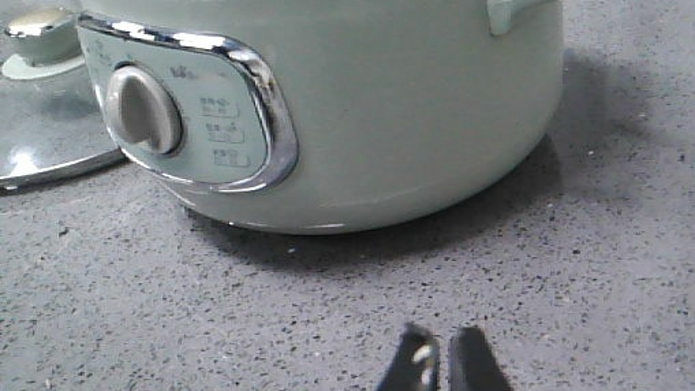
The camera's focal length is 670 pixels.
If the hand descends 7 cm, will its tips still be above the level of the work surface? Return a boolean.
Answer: True.
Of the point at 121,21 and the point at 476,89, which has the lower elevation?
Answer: The point at 476,89.
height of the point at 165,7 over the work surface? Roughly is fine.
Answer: Approximately 13 cm.
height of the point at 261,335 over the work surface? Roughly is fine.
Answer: Approximately 0 cm.
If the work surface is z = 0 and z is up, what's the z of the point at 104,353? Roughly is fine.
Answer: Approximately 0 cm.
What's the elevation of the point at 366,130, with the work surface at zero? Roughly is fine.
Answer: Approximately 7 cm.
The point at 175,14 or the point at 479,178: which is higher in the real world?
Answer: The point at 175,14.
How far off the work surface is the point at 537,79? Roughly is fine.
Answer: Approximately 6 cm.
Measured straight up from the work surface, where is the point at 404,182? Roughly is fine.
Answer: Approximately 4 cm.
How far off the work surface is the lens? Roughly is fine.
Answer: Approximately 21 cm.
